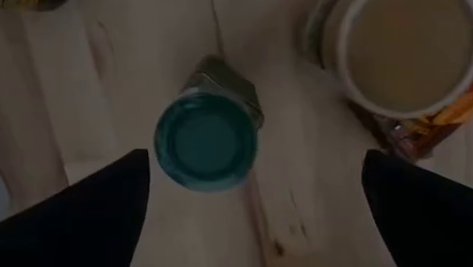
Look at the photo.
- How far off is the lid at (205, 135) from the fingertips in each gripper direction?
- Left by 1.7 cm / up by 1.1 cm / back by 0.2 cm.
